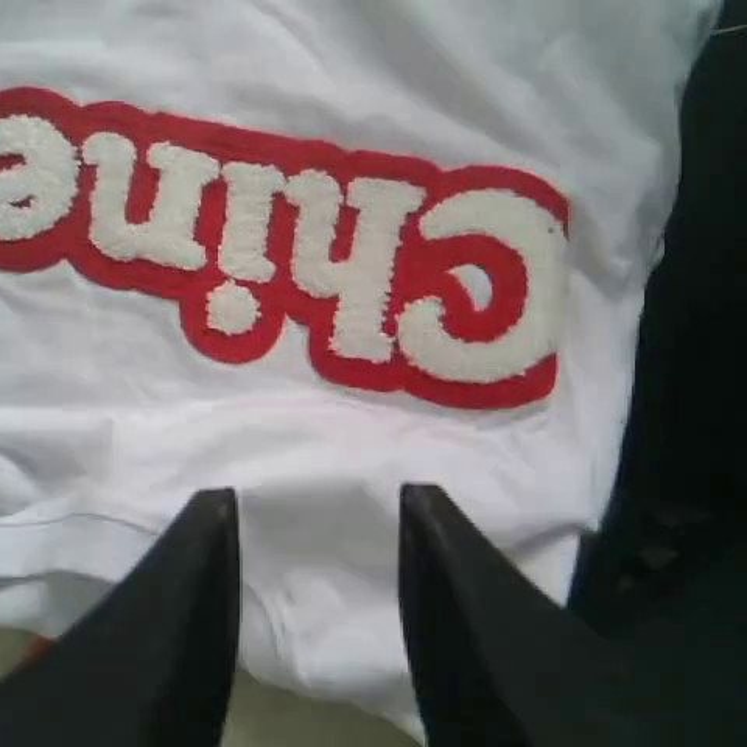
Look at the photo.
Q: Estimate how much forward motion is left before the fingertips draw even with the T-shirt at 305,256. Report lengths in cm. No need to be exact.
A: 16
